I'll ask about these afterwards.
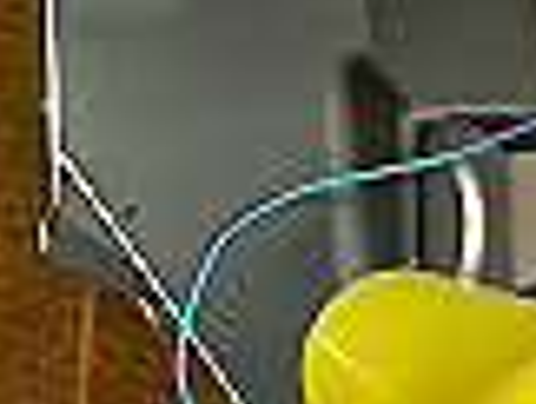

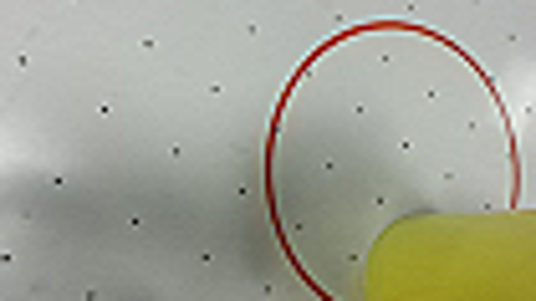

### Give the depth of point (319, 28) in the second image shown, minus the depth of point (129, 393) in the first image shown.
-55.3 cm

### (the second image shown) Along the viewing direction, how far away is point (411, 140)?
17.5 cm

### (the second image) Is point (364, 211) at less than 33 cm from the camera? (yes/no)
Yes

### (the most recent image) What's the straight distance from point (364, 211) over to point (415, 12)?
8.0 cm

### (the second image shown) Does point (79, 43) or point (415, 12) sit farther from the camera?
Point (415, 12)

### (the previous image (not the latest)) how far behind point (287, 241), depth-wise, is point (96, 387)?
28.8 cm

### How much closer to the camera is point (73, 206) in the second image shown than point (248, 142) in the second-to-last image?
28.7 cm

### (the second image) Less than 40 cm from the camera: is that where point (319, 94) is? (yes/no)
Yes

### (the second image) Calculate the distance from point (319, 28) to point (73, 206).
9.8 cm

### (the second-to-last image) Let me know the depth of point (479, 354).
12.8 cm

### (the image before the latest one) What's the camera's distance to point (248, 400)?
40.6 cm

